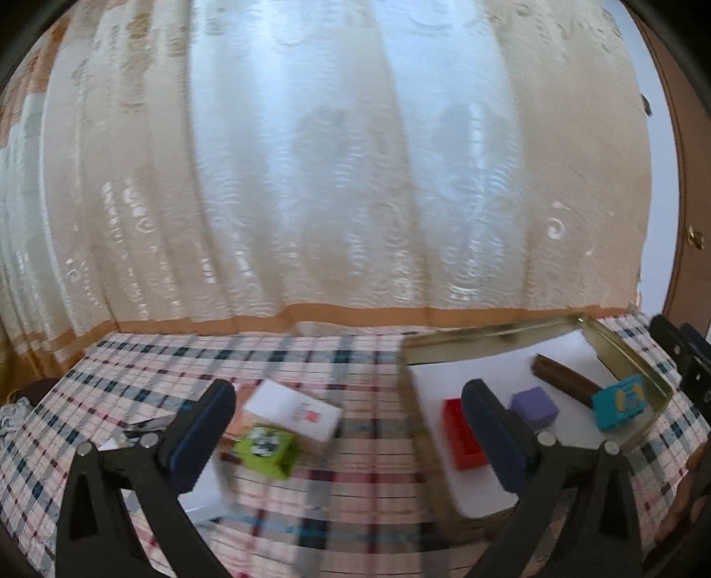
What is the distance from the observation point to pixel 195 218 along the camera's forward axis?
1.008ft

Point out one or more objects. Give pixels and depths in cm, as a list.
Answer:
- white box [296, 411]: 21.5 cm
- red block [462, 438]: 17.6 cm
- green cube [267, 449]: 18.1 cm
- cream curtain [333, 178]: 29.5 cm
- tray [489, 334]: 28.4 cm

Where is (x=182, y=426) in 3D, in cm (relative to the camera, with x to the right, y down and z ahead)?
(-5.2, 3.9, 6.8)

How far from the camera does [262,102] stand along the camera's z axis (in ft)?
0.881

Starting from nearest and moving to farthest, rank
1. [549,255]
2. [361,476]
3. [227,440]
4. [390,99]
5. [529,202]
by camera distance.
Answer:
[361,476] → [227,440] → [390,99] → [529,202] → [549,255]

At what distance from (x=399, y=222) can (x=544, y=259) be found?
0.221 meters

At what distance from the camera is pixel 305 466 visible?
19.6 centimetres

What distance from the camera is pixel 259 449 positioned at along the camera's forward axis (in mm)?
181

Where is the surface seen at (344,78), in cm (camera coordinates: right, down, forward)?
(-0.4, -24.8, 22.2)

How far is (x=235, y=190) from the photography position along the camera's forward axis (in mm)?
292

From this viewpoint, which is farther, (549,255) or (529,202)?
(549,255)

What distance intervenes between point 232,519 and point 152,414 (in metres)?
0.174

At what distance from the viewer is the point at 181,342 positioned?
38.9 centimetres

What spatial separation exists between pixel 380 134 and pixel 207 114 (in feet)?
0.701

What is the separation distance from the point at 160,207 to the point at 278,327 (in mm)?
252

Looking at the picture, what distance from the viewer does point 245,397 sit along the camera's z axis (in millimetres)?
253

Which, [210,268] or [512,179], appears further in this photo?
[210,268]

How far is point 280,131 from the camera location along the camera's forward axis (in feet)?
0.966
